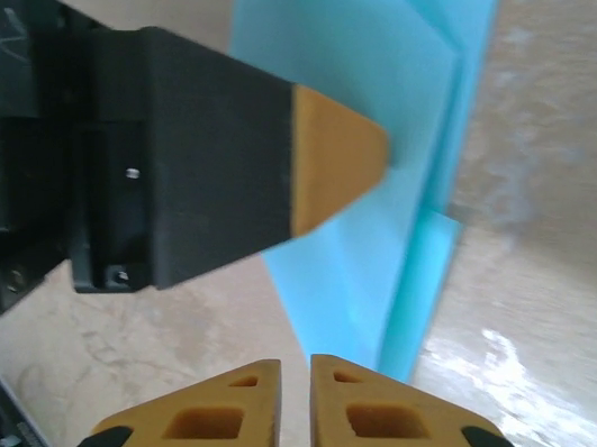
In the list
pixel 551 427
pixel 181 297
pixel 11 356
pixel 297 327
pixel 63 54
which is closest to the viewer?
pixel 63 54

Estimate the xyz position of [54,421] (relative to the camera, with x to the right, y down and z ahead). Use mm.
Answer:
(-196, 159, 352)

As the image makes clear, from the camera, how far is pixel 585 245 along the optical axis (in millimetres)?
109

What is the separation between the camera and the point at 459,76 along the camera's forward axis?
12.1 cm

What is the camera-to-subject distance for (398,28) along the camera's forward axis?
12.9cm

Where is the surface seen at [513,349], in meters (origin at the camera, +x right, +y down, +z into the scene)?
(0.060, 0.035, 0.123)

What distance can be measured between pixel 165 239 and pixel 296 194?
3.2 centimetres

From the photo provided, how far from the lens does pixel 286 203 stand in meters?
0.103

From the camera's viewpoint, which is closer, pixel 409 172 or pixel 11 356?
pixel 409 172

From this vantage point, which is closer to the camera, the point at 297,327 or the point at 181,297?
the point at 297,327

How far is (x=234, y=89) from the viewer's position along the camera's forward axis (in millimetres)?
95

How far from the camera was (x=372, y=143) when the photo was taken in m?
0.120

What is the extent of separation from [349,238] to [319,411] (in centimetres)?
8.6

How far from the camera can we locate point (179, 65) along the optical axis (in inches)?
3.62

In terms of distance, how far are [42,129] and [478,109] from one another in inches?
4.16

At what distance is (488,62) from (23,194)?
0.114 metres

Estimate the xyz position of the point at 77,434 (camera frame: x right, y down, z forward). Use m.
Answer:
(-0.165, 0.157, 0.327)

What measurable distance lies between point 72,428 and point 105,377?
8.6cm

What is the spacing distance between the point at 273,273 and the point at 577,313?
10.3cm

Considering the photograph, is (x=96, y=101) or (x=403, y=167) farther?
(x=403, y=167)

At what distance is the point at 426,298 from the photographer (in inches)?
5.39

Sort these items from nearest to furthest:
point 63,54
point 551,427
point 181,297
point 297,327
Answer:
point 63,54, point 551,427, point 297,327, point 181,297

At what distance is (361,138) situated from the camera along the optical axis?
0.115 meters
